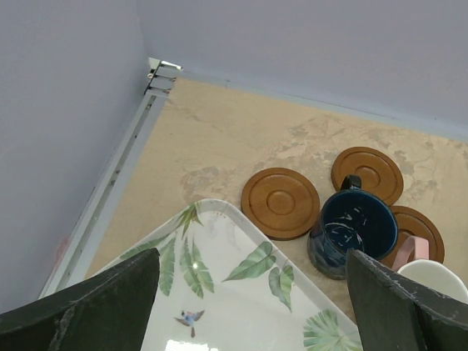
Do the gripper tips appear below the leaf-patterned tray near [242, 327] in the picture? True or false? false
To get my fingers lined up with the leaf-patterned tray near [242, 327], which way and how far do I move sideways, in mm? 21 millimetres to the left
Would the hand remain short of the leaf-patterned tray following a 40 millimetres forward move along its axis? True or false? true
